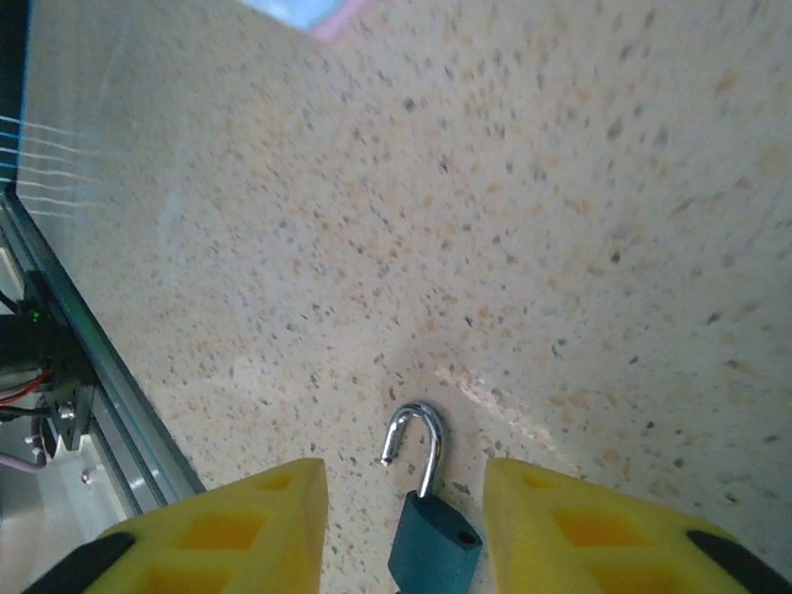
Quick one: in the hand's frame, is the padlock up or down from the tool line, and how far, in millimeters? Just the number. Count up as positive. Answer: -41
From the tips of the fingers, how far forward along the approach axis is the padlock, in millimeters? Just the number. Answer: 15
